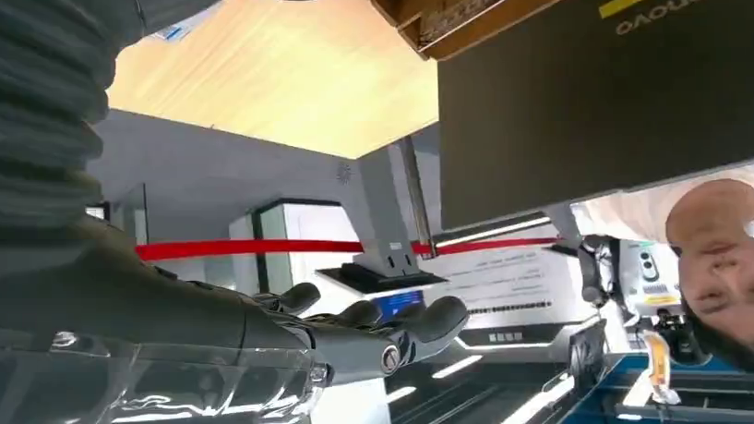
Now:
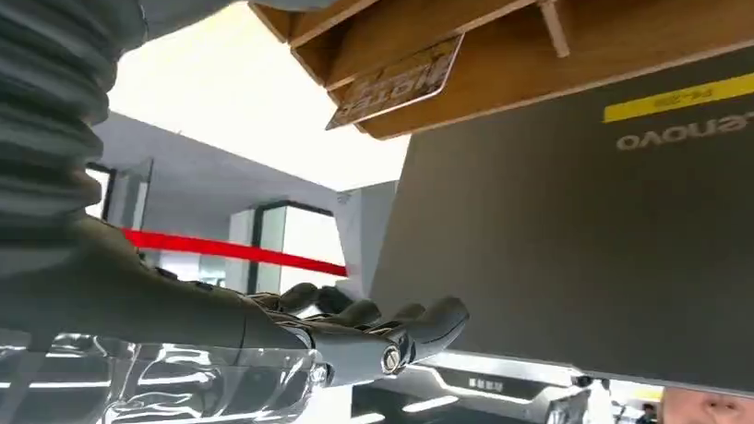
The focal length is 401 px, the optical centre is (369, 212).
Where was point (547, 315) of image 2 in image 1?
[591, 163]
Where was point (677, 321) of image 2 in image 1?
[685, 136]
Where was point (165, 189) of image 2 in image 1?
[162, 210]
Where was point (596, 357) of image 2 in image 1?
[633, 177]
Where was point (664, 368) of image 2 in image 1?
[682, 168]
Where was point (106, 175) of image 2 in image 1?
[100, 210]
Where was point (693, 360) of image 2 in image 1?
[701, 156]
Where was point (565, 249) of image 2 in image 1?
[593, 115]
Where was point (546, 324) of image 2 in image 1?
[591, 169]
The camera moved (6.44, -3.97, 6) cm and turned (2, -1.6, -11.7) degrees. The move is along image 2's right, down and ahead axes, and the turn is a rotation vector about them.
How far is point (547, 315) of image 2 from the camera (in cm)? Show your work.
Match in image 1: (591, 163)
Lens distortion: small
Without the rotation = (591, 163) rotated by (-2, 1.6, 11.7) degrees = (609, 224)
Parallax in y = 224 - 315 = -91 px
Pixels from centre = 224 - 212 = 12 px
Depth = (focal length * move down - pixels from centre * move ahead) / parallax = (401 * (-3.97) - 12 * 6) / (-91) = (-1591.97 - 72) / (-91) = -1663.97 / (-91) = 18.3 cm
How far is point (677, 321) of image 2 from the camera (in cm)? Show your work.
Match in image 1: (685, 136)
Lens distortion: small
Without the rotation = (685, 136) rotated by (-2, 1.6, 11.7) degrees = (710, 217)
Parallax in y = 217 - 321 = -104 px
Pixels from centre = 217 - 212 = 5 px
Depth = (focal length * move down - pixels from centre * move ahead) / parallax = (401 * (-3.97) - 5 * 6) / (-104) = (-1591.97 - 30) / (-104) = -1621.97 / (-104) = 15.6 cm
